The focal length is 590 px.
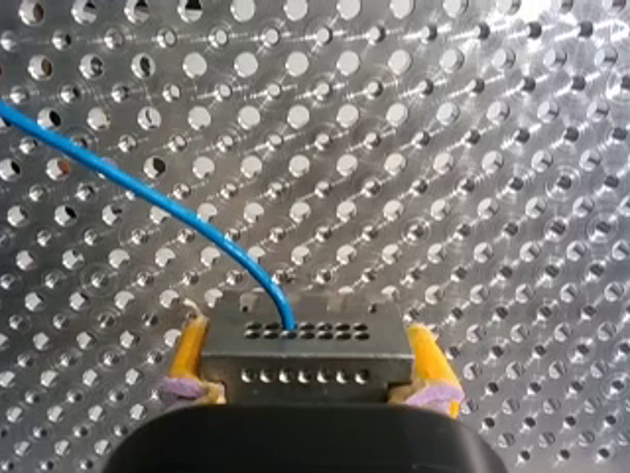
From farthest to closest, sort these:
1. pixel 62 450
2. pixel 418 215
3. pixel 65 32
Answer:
pixel 62 450
pixel 418 215
pixel 65 32

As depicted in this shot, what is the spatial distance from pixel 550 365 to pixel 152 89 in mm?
217

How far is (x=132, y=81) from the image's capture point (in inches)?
9.21

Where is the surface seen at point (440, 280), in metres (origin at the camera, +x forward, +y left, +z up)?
(0.266, -0.056, -0.020)

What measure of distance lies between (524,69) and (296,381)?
16.9 centimetres

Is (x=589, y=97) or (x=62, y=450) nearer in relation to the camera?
(x=589, y=97)

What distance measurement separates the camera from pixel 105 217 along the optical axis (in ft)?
0.83

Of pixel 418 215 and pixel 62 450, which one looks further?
pixel 62 450

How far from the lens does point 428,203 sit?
0.25 metres

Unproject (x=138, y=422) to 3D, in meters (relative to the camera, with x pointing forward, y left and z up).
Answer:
(0.287, 0.086, -0.091)

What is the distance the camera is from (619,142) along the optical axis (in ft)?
0.82

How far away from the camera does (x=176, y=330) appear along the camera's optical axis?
0.887ft

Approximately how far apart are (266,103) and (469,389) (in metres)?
0.16

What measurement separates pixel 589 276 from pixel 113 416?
231 mm

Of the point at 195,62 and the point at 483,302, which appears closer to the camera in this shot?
the point at 195,62

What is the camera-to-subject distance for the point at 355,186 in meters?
0.25

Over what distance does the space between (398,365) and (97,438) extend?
0.21 metres

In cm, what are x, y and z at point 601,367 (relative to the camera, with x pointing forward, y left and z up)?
(28.5, -13.6, -6.2)

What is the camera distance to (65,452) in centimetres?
29.1

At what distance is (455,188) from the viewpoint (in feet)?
0.83

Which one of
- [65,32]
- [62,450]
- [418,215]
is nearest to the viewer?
[65,32]

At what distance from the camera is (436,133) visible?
0.24m

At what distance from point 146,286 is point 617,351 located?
0.22 meters
